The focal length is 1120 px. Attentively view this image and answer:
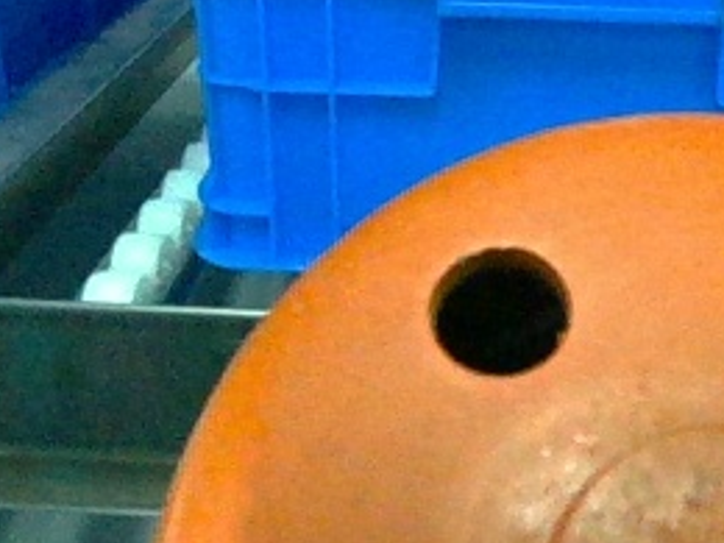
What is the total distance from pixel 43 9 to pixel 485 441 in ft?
2.208

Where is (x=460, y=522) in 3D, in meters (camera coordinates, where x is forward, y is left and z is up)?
(0.071, -0.006, -0.015)

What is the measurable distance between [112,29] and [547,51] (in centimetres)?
40.1

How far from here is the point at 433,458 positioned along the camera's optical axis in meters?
0.074

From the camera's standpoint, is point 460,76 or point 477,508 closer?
point 477,508

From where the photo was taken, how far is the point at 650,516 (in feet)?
0.225

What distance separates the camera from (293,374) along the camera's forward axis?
7.9 cm

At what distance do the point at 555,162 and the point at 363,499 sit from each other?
29 mm

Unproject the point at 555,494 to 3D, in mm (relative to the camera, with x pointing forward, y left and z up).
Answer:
(70, -12, -14)

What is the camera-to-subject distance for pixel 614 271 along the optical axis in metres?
0.078

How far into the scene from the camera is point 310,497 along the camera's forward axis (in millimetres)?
74

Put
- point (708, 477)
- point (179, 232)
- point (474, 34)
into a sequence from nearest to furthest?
point (708, 477), point (474, 34), point (179, 232)

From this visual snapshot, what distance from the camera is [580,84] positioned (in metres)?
0.418

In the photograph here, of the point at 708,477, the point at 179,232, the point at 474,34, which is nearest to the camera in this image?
the point at 708,477

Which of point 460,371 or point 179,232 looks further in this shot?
point 179,232

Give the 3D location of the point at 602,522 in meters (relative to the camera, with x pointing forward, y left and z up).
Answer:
(0.069, -0.015, -0.015)

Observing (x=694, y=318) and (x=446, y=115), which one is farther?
(x=446, y=115)

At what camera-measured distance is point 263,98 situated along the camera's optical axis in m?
0.436

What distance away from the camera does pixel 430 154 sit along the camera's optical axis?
444 millimetres

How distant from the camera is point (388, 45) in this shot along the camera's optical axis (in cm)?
42.0

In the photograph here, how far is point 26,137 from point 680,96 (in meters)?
0.328

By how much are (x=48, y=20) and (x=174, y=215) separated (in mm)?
223
